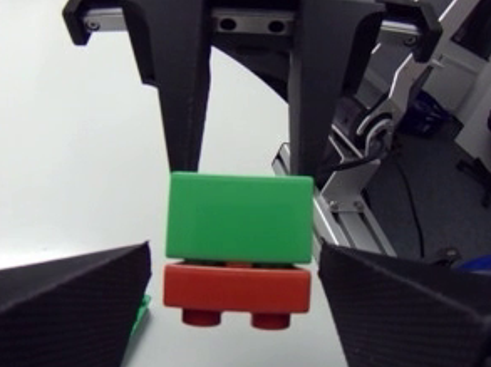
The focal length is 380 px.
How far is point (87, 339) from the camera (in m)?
0.068
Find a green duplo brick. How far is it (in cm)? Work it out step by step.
Location: (240, 217)
Endpoints: (169, 216), (311, 220)
Size in pixels = sqrt((311 - 169)**2 + (220 - 216)**2) = 142 px
Real size ~ 3.1 cm
Depth = focal length * real size / size in pixels = 380 * 3.1 / 142 = 8.3 cm
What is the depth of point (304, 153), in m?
0.112
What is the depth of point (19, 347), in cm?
4.5
